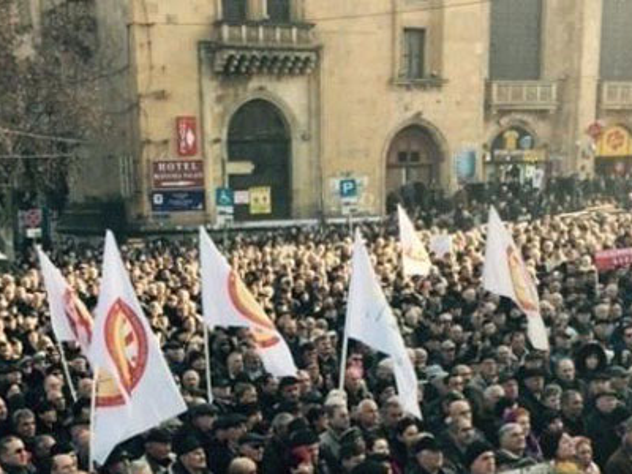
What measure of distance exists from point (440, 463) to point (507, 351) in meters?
3.37

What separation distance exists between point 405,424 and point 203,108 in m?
22.5

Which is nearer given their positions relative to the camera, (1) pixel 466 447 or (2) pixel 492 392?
(1) pixel 466 447

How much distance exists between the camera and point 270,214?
1169 inches

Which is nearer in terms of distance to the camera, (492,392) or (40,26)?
(492,392)

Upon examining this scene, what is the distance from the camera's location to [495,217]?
935cm

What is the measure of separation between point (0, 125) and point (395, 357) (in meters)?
17.4

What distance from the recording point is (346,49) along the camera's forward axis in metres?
30.3

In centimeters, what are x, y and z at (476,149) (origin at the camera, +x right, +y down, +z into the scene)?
(639, -351, 3328)

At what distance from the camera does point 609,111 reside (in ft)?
121

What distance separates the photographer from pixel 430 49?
32237 millimetres

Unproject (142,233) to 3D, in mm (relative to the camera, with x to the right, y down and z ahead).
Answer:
(-5825, -134, 27177)

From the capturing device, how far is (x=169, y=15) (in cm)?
2691

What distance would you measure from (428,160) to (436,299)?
21.5 meters

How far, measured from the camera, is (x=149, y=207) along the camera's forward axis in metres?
27.0

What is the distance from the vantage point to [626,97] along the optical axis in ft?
121

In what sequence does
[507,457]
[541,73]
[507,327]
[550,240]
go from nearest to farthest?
[507,457], [507,327], [550,240], [541,73]

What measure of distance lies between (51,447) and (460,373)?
12.3 feet

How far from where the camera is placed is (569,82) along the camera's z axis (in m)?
35.7

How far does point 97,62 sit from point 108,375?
2434cm

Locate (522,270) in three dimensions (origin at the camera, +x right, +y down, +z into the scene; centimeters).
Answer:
(223, 37, 906)

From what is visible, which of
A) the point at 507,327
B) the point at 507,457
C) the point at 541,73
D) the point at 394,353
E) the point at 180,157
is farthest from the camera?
the point at 541,73
